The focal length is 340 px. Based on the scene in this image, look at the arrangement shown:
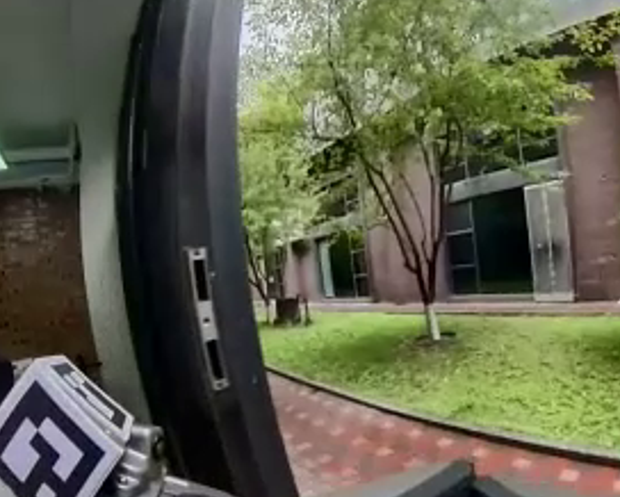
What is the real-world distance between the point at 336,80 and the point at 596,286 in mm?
5679

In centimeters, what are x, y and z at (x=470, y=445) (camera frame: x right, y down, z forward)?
(89.9, 123.8, 174.2)

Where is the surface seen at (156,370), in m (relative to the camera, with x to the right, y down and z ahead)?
(-0.186, 0.133, 0.411)

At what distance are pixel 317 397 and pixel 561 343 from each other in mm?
2803

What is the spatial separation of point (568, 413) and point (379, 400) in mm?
1662

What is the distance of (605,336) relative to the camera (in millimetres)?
2825

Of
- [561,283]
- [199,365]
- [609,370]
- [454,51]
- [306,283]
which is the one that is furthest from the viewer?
[306,283]

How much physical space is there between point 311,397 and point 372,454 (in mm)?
1531

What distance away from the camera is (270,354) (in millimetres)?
5750

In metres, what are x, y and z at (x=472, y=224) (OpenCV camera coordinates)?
(3.751, -0.652, 7.503)

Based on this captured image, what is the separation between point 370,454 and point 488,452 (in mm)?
789

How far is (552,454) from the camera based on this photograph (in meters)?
1.33

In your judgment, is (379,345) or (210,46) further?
(379,345)

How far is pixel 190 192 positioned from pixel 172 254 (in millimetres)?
70

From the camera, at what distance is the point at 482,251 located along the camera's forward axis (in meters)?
7.32

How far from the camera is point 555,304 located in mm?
5324

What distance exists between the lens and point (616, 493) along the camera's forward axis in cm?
84.5

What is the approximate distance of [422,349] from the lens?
4110 mm

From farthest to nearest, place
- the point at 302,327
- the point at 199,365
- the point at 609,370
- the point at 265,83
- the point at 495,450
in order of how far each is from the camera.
the point at 302,327 → the point at 265,83 → the point at 609,370 → the point at 495,450 → the point at 199,365

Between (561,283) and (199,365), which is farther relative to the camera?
(561,283)

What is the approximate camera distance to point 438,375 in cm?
308.5

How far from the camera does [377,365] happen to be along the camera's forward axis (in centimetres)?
388.8

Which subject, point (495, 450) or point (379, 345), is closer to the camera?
point (495, 450)
